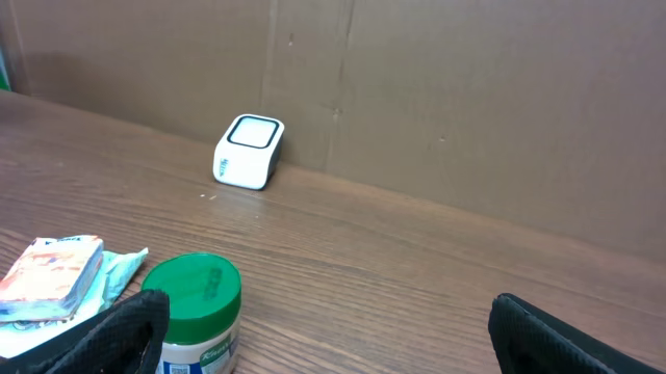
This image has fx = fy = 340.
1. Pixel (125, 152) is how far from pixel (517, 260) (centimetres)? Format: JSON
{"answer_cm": 66.6}
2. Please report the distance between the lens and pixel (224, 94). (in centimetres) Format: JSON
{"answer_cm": 66.7}
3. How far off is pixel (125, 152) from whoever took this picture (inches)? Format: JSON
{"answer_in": 23.4}
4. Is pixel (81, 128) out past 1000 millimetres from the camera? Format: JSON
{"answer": false}
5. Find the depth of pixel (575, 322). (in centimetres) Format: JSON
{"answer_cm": 38.5}
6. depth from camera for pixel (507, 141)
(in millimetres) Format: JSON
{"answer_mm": 557}
